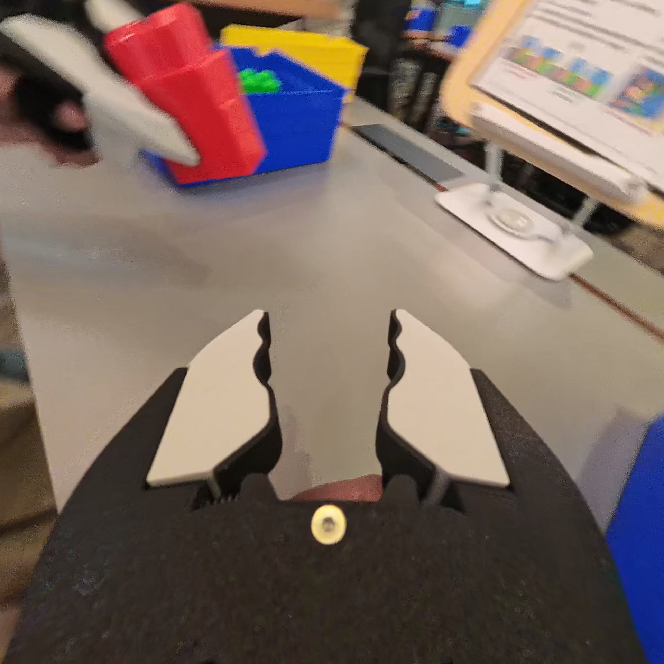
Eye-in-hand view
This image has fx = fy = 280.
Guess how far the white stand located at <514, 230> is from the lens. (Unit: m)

That's 0.439 m.

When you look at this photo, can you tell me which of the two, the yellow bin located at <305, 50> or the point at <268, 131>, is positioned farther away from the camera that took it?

Farther: the yellow bin located at <305, 50>

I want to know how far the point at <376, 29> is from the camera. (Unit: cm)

123.4 cm.

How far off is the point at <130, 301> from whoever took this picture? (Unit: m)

It's about 0.256 m away.

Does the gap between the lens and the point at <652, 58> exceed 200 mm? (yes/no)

yes

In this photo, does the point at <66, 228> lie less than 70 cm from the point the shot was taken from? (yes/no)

yes

